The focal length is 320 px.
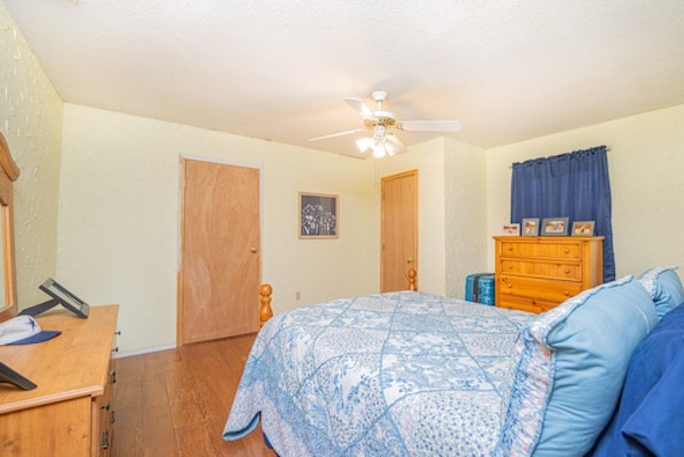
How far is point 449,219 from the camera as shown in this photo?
381 centimetres

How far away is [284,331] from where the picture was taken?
6.09 ft

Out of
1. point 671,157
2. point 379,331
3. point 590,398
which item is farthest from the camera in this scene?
point 671,157

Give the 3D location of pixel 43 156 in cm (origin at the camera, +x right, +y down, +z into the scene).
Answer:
(-223, -55, 264)

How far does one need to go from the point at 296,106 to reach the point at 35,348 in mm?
2349

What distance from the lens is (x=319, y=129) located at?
355cm

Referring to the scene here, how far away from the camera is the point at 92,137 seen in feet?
10.5

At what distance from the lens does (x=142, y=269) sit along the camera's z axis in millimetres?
3410

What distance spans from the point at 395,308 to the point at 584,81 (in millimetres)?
2253

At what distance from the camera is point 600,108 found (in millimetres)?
2749

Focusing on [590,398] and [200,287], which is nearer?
[590,398]

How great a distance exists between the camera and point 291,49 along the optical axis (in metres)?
2.05

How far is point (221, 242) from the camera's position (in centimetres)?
379

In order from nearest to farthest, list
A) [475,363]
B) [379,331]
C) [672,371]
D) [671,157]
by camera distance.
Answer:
[672,371], [475,363], [379,331], [671,157]

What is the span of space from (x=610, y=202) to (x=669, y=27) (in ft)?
6.14

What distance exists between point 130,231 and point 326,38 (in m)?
2.72

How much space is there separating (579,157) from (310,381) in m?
3.53

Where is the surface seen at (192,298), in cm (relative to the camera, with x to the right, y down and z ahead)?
(-158, 74, 363)

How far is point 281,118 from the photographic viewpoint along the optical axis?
3.27 m

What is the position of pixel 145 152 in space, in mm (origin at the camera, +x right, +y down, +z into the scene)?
(-1959, -781, 3427)

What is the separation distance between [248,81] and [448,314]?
2252 millimetres

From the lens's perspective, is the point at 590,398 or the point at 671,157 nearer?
the point at 590,398

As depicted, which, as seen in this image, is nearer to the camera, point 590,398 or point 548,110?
point 590,398
